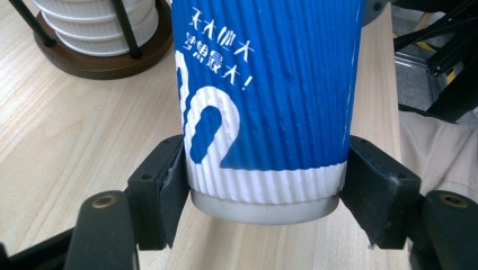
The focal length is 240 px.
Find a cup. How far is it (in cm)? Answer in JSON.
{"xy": [265, 101], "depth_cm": 5.8}
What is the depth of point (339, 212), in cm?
16.3
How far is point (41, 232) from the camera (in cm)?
13.5
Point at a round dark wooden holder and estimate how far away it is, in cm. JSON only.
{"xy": [107, 62], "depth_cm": 18.2}
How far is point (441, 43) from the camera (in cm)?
130.6
